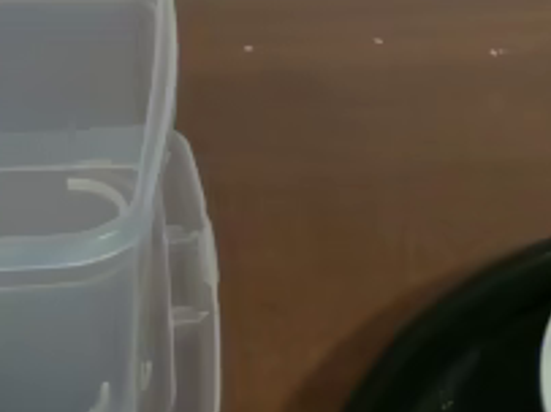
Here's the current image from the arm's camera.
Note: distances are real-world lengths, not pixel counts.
What's the length of the vector from the spot at (324, 88) to the spot at (150, 142)? approximately 9.9 in
Estimate how far from the lens the spot at (77, 4) is. approximately 14.3 in
I want to know how far the spot at (150, 142) is from the camera. approximately 10.1 in
how far apart the spot at (9, 410) and the spot at (33, 63) approximately 6.9 in
Quick check: how far is the spot at (77, 4) from the spot at (291, 323)? approximately 6.1 in
